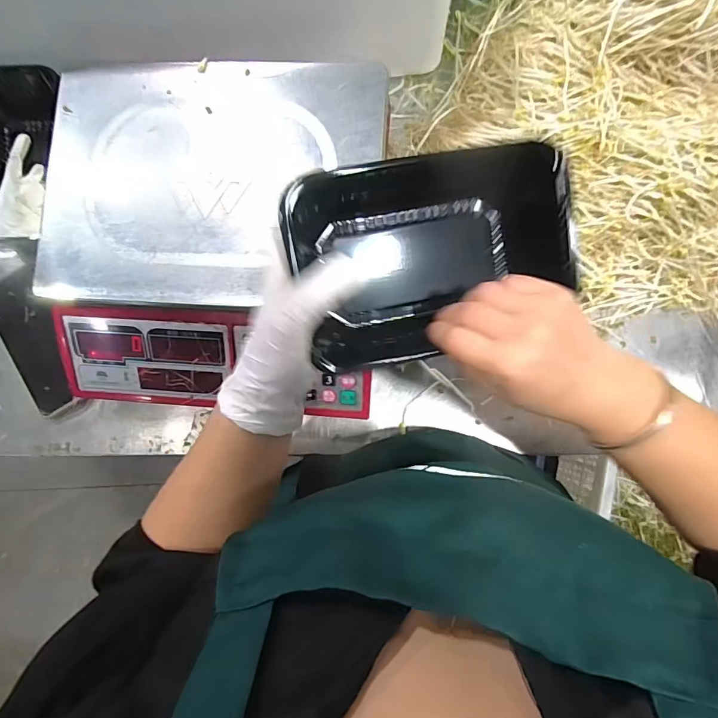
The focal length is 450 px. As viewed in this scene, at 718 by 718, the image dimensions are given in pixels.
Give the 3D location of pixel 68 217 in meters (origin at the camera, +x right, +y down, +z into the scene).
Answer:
(-0.252, -0.123, 0.389)

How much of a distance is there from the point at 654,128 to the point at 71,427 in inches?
25.06

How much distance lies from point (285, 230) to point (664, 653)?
26.8cm

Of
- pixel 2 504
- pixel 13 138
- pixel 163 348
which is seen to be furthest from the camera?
pixel 2 504

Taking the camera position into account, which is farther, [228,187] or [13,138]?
[13,138]

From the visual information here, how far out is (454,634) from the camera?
21.0cm

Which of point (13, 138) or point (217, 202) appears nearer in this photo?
point (217, 202)

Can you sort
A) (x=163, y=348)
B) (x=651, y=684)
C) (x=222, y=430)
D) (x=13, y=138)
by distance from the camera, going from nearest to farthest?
(x=651, y=684), (x=222, y=430), (x=163, y=348), (x=13, y=138)

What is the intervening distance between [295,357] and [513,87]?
37.1 centimetres

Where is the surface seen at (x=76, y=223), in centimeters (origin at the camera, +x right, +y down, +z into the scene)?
(-24.3, -11.7, 38.6)

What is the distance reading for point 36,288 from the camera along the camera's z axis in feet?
1.270

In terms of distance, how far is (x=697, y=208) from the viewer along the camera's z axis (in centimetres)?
40.6

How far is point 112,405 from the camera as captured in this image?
0.475 metres

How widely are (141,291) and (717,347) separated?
1.786ft

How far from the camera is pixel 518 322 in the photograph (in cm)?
24.7

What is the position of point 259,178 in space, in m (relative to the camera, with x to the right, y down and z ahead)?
(-0.084, -0.153, 0.378)

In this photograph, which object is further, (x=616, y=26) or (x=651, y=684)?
(x=616, y=26)

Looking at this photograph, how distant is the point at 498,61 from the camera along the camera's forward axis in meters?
0.452

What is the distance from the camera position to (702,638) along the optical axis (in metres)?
0.191

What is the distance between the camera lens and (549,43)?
0.429 m

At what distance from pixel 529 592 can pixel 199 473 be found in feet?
0.701

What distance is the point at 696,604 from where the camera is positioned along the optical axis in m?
0.208

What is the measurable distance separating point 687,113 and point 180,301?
471 millimetres
